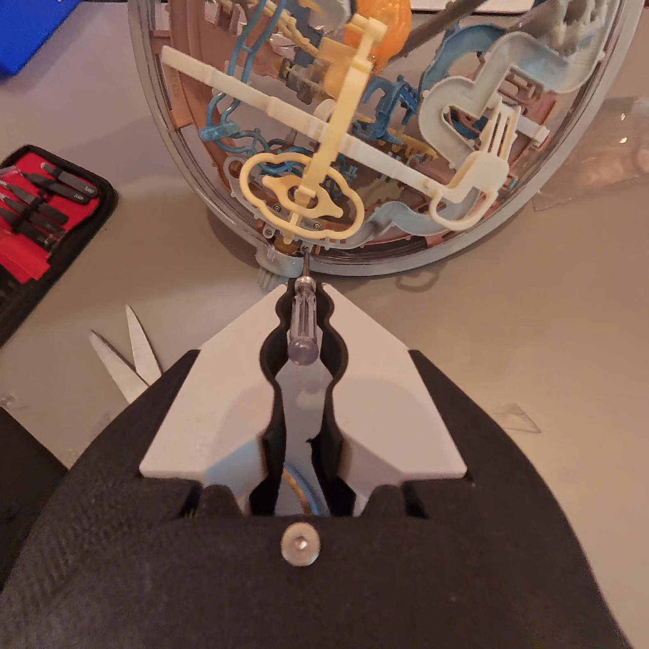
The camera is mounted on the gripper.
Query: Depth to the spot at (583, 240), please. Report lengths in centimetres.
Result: That's 18.7 cm.
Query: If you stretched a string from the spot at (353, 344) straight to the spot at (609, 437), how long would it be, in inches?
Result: It's about 5.5 in.
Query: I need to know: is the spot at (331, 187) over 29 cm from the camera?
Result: no
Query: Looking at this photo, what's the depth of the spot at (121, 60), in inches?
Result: I'd estimate 13.6 in.
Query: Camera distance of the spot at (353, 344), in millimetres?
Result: About 98 mm from the camera.
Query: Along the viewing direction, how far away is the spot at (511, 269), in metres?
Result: It's about 0.189 m away.
